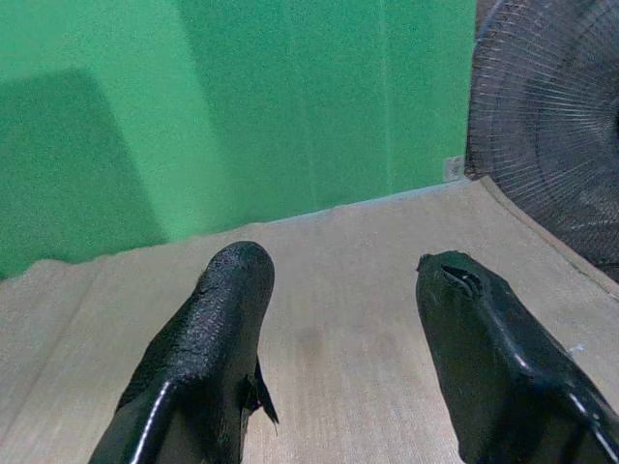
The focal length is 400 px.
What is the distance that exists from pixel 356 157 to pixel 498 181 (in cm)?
22.8

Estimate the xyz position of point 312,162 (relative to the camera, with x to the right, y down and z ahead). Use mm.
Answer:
(3, -70, 392)

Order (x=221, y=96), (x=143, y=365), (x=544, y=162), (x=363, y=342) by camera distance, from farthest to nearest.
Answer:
1. (x=544, y=162)
2. (x=221, y=96)
3. (x=363, y=342)
4. (x=143, y=365)

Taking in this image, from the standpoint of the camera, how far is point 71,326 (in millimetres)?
343

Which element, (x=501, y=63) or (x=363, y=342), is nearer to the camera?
(x=363, y=342)

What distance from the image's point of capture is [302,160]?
0.390 metres

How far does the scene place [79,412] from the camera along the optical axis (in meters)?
0.263

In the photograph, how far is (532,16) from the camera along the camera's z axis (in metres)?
0.405

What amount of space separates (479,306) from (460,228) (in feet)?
0.953

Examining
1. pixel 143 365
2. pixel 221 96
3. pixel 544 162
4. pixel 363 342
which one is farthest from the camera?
pixel 544 162

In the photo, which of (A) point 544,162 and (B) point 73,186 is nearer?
(B) point 73,186

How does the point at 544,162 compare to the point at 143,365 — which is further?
the point at 544,162

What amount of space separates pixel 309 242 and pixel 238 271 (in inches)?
11.35

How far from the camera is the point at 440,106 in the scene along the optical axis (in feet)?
1.236

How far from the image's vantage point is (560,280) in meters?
0.269

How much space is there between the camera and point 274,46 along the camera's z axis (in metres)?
0.336

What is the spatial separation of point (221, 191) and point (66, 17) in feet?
0.621

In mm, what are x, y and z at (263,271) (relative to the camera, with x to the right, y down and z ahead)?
(-11, 9, 96)

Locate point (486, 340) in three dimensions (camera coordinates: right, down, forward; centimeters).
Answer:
(3.0, 1.8, 6.6)

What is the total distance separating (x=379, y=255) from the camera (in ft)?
1.092

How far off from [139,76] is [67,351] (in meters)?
0.239

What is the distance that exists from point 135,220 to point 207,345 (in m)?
0.383

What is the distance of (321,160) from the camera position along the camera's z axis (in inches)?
15.42
